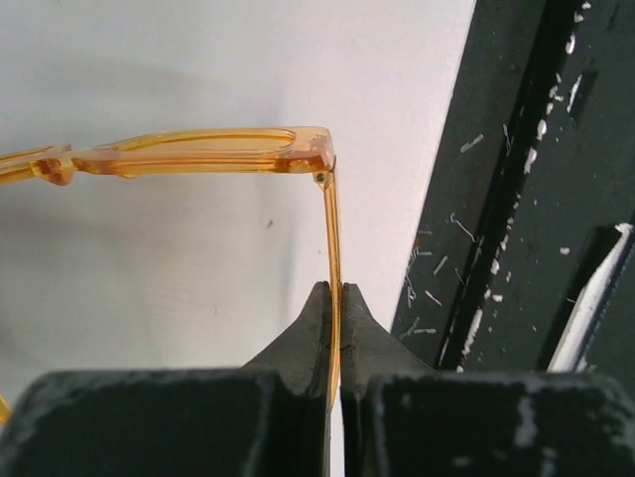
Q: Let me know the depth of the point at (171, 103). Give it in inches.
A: approximately 7.4 inches
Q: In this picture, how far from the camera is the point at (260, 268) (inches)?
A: approximately 8.4 inches
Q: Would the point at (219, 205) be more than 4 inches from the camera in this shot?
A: yes
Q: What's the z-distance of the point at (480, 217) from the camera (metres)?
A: approximately 0.204 metres
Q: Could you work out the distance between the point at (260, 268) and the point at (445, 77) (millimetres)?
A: approximately 122 millimetres
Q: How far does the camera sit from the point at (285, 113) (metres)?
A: approximately 0.186 metres
